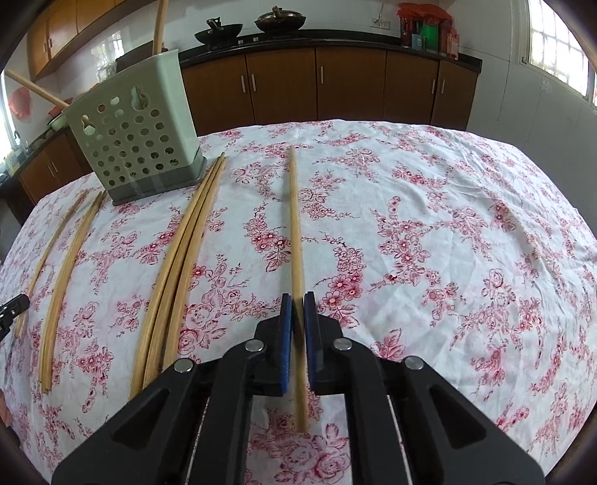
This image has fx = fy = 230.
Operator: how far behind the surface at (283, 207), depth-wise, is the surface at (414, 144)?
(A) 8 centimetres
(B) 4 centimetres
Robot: A
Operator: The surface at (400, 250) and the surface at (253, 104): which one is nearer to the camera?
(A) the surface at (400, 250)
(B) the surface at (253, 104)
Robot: A
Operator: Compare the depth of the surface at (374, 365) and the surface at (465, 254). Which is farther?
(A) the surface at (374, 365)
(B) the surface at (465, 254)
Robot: B
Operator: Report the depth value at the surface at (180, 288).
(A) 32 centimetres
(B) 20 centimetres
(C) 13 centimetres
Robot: C
